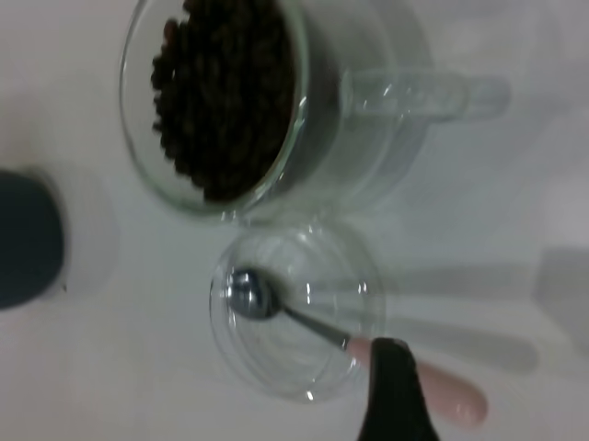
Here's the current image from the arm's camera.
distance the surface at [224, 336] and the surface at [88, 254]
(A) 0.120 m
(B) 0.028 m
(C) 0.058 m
A
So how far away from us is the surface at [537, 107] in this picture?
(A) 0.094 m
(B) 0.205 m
B
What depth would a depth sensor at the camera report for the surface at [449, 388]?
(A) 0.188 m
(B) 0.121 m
A
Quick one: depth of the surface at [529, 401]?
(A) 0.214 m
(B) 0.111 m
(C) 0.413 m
A
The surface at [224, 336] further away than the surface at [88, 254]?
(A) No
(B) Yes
A
